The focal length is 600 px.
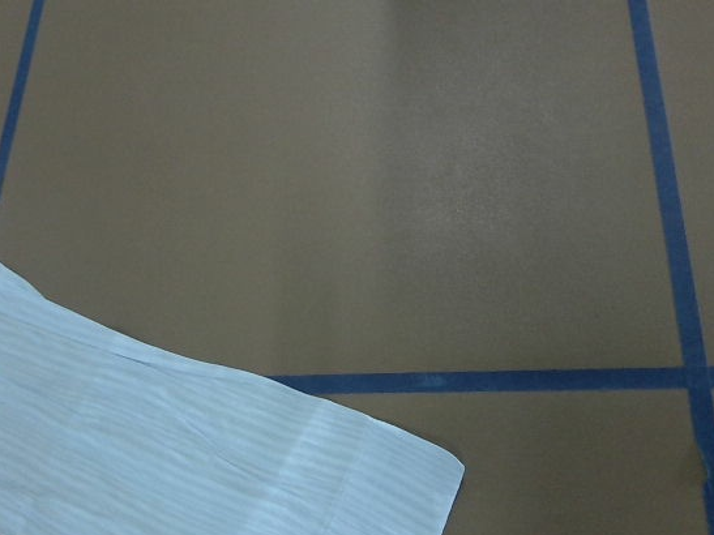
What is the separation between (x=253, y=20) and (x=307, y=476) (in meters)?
0.28

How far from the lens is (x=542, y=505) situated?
0.27m

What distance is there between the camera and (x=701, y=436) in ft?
0.88

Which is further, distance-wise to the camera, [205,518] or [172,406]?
[172,406]

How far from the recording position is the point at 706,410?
0.27 metres

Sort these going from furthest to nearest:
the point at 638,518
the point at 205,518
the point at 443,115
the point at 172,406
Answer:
the point at 443,115, the point at 172,406, the point at 205,518, the point at 638,518

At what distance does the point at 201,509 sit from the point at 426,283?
0.16m

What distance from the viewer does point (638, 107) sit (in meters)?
0.32

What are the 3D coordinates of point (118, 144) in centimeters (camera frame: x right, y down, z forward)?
(-15.1, -7.8, 38.3)

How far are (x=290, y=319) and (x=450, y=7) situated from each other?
211mm

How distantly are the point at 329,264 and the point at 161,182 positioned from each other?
0.12 meters

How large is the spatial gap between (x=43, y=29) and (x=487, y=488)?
42.0cm

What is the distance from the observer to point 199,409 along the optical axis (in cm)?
31.6

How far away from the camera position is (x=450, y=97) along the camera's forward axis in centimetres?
34.7

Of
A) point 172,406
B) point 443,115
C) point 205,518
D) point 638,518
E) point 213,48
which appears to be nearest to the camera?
point 638,518

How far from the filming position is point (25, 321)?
1.161ft

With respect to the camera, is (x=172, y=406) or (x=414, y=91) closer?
(x=172, y=406)

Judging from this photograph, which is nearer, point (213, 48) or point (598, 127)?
point (598, 127)

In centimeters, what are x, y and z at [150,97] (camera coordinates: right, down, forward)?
(-13.3, -11.0, 39.0)

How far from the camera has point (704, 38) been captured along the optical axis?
0.33 meters

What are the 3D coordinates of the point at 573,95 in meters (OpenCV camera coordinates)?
(0.118, -0.094, 0.332)

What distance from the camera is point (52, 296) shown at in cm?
35.6

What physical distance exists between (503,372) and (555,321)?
0.04 metres
